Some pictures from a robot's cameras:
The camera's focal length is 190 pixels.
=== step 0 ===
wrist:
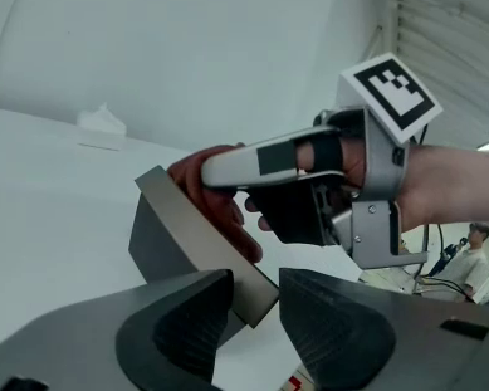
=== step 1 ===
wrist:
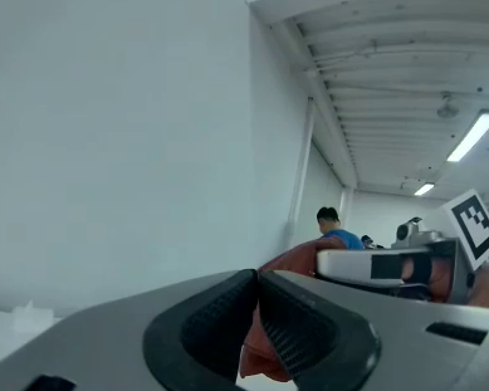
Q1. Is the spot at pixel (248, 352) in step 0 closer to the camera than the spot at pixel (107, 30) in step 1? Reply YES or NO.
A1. YES.

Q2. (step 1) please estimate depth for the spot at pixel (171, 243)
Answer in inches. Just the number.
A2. 28.8

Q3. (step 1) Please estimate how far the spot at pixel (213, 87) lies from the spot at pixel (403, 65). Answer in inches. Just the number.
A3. 64.5

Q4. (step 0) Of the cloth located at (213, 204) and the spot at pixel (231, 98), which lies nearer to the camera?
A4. cloth located at (213, 204)

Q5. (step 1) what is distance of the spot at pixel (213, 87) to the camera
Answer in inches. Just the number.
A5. 30.5

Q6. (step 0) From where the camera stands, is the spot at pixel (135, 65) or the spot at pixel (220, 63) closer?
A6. spot at pixel (135, 65)

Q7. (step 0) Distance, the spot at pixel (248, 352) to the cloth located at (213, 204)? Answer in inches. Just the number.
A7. 6.7

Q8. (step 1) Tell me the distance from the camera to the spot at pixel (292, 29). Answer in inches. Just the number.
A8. 42.1

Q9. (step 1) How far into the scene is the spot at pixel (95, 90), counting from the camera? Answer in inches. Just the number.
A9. 16.8

